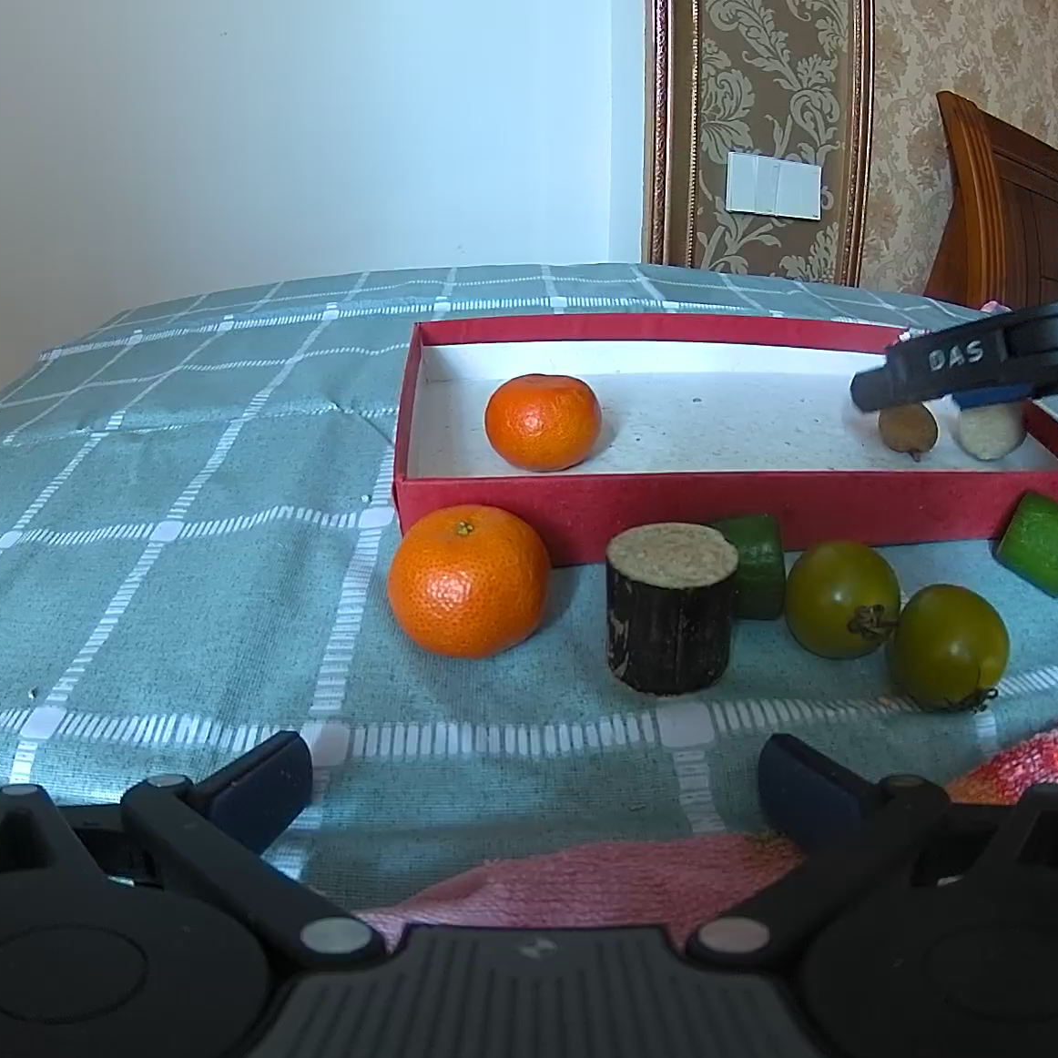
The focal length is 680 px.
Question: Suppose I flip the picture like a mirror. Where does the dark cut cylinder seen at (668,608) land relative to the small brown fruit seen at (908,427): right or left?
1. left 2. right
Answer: 2. right

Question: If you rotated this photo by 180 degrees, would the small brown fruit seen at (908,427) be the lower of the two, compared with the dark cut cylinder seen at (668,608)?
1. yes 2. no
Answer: 1. yes

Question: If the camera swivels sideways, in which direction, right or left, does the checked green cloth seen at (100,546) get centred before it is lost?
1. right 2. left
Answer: 2. left

